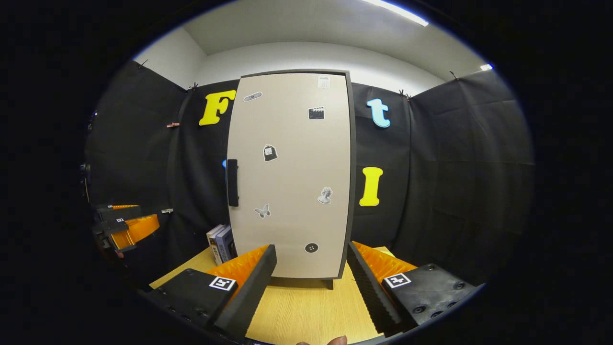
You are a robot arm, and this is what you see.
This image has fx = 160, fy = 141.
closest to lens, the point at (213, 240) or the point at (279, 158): The point at (279, 158).
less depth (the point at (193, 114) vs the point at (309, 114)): The point at (309, 114).
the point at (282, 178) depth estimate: 42.7 centimetres.
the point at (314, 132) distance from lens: 41.3 centimetres.
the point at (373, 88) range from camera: 88.3 centimetres.
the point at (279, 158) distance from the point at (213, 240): 47.1 centimetres.
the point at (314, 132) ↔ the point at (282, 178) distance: 17.1 centimetres.
